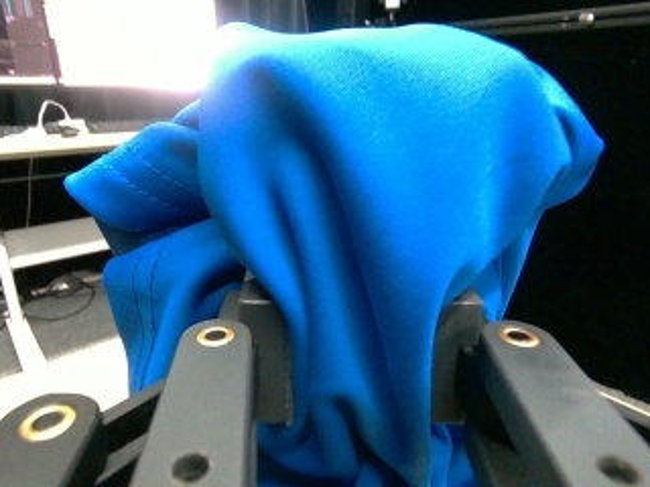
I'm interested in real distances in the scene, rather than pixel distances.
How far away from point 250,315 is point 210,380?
0.067 ft

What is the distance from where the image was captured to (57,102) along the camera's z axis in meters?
1.581

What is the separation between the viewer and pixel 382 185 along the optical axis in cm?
7.3

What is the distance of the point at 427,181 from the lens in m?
0.074

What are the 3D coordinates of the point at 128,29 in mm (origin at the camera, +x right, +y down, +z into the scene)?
(-714, -779, 1553)

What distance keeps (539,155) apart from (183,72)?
1.860 metres

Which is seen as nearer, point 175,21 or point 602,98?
point 602,98

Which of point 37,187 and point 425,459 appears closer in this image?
point 425,459

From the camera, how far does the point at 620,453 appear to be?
52 millimetres

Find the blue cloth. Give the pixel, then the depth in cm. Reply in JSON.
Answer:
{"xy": [374, 234], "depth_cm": 7.3}

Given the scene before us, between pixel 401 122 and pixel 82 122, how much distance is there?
1.740 m

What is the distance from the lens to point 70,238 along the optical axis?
1651 mm

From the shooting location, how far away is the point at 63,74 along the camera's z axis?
4.851 feet

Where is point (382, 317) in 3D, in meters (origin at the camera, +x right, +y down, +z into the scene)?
(0.010, 0.013, 0.076)

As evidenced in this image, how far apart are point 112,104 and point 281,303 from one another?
1.924 metres

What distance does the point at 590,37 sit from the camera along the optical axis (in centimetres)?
98.8

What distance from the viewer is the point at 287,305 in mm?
80

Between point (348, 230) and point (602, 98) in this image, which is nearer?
point (348, 230)
